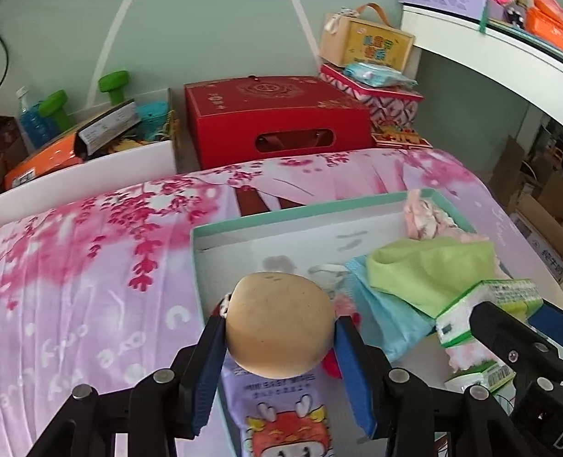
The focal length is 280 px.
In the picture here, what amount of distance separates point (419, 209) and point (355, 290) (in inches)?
5.01

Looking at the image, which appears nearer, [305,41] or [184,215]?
[184,215]

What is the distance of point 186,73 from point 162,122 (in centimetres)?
15.8

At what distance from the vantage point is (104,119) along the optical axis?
0.354 meters

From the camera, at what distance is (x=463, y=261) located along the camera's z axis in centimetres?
17.5

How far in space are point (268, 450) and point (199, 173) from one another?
1.091ft

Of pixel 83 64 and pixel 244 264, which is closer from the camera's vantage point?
pixel 244 264

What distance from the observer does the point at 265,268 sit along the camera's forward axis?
0.842ft

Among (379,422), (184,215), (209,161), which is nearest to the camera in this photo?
(379,422)

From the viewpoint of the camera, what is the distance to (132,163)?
348 millimetres

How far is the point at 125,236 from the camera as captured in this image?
0.898ft

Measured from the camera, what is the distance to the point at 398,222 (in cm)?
30.9

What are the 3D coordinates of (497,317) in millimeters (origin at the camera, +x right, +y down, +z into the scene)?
(98, 38, 95)

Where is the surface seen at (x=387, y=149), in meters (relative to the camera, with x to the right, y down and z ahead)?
(0.183, -0.139, 0.452)

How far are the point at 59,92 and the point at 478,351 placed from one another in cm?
75.7

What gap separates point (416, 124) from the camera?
90.8cm

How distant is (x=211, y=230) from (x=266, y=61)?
544 millimetres

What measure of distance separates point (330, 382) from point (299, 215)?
0.162m

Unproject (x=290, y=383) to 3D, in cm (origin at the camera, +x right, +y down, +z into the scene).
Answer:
(0.5, 8.6, 14.0)

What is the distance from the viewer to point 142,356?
18.6 centimetres

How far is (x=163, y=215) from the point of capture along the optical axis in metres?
0.301

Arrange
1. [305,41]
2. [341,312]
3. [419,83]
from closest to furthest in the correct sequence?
1. [341,312]
2. [305,41]
3. [419,83]

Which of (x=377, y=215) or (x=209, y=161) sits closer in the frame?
(x=377, y=215)
